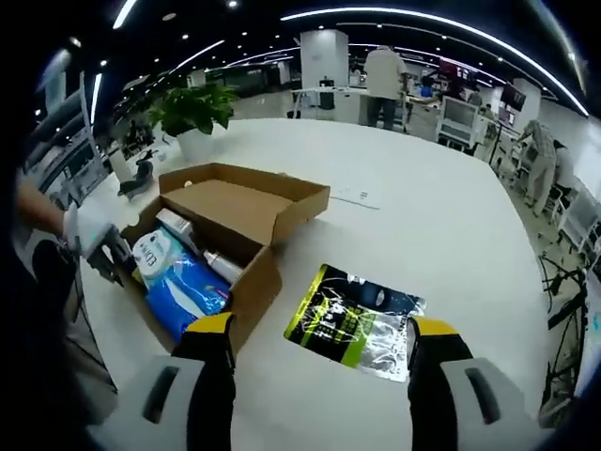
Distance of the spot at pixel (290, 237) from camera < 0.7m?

Yes.

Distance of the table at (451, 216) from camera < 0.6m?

Yes.

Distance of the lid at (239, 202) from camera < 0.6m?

Yes.

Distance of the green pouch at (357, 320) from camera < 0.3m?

Yes.

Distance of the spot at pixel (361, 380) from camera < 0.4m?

Yes.

